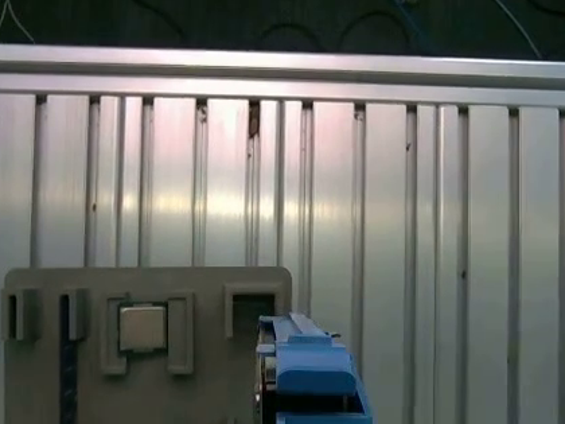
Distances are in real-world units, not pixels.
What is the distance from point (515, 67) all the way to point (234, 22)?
963 mm

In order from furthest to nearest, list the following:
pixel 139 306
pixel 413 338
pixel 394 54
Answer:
pixel 394 54 > pixel 413 338 > pixel 139 306

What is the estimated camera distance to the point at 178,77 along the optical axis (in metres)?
0.417

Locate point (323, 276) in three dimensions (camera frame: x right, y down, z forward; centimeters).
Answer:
(3.1, 4.9, 39.9)

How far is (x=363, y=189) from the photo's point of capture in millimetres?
411

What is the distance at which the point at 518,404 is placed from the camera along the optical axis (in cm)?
39.5

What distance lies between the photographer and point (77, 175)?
0.397 metres

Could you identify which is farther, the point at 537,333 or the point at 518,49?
the point at 518,49

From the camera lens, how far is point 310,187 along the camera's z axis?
40.8 centimetres

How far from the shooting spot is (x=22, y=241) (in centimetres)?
38.8

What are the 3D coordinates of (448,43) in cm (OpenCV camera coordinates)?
(39.5, -39.9, 132.1)

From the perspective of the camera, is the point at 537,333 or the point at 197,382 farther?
the point at 537,333

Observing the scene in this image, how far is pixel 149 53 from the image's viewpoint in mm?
410

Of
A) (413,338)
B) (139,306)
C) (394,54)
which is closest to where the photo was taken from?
(139,306)

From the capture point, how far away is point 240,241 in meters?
0.398

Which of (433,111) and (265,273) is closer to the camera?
(265,273)

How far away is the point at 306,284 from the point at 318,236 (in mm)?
37

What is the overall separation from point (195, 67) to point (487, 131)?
228 millimetres

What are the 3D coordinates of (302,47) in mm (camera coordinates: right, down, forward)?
(45, -380, 1286)

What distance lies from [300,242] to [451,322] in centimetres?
12.9

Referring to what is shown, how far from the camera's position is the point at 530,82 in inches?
16.86

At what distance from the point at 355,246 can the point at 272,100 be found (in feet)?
0.420

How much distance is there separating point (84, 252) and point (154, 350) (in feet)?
0.294
